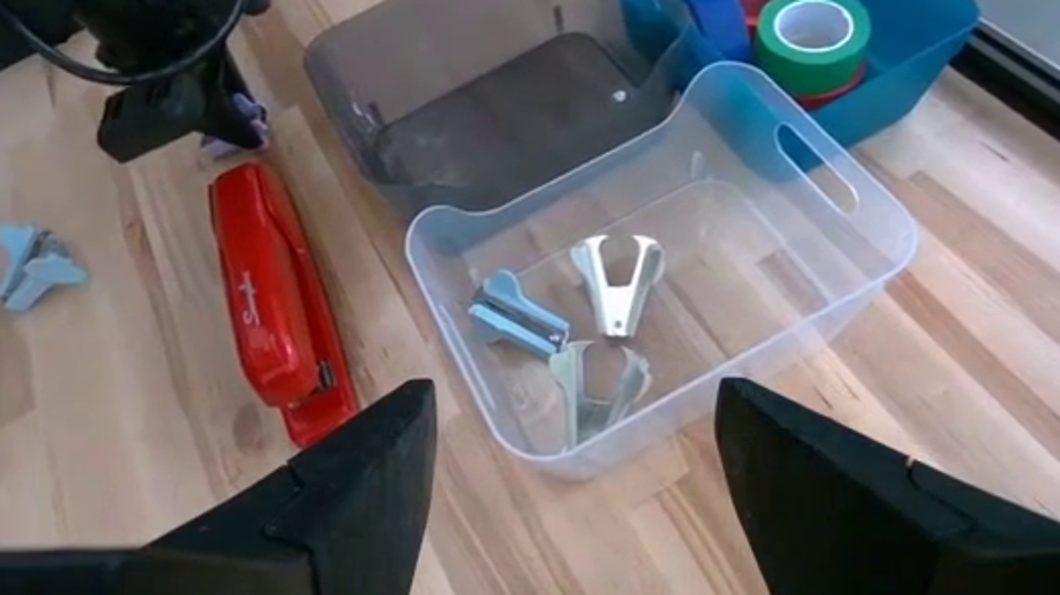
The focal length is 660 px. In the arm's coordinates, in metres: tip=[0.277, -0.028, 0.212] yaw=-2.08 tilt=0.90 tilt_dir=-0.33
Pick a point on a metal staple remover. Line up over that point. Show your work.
Metal staple remover: at (618, 299)
Going straight down, the gripper lands at: (653, 571)
Error right in the image ~ -0.006 m
Error up in the image ~ 0.131 m
Image right, in the arm's axes = (cos(yaw), sin(yaw)) = (cos(-2.08), sin(-2.08)) = (-0.487, -0.873)
Image up, in the arm's axes = (-sin(yaw), cos(yaw)) = (0.873, -0.487)
Move = error right * image right + error up * image up = -0.006 * (-0.487, -0.873) + 0.131 * (0.873, -0.487) = (0.117, -0.059) m
New position = tip + move = (0.277, -0.028) + (0.117, -0.059) = (0.394, -0.087) m
Length of the move = sqrt(0.117**2 + (-0.059)**2) = 0.131 m
Lined up before the move (within 0.02 m)? 0.131 >= 0.02, so no
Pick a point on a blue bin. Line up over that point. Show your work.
Blue bin: at (924, 13)
Going straight down, the gripper lands at: (653, 571)
Error right in the image ~ 0.176 m
Error up in the image ~ 0.275 m
Image right, in the arm's axes = (cos(yaw), sin(yaw)) = (cos(-2.08), sin(-2.08)) = (-0.487, -0.873)
Image up, in the arm's axes = (-sin(yaw), cos(yaw)) = (0.873, -0.487)
Move = error right * image right + error up * image up = 0.176 * (-0.487, -0.873) + 0.275 * (0.873, -0.487) = (0.154, -0.288) m
New position = tip + move = (0.277, -0.028) + (0.154, -0.288) = (0.431, -0.316) m
Length of the move = sqrt(0.154**2 + (-0.288)**2) = 0.327 m
Lined up before the move (within 0.02 m)? 0.327 >= 0.02, so no
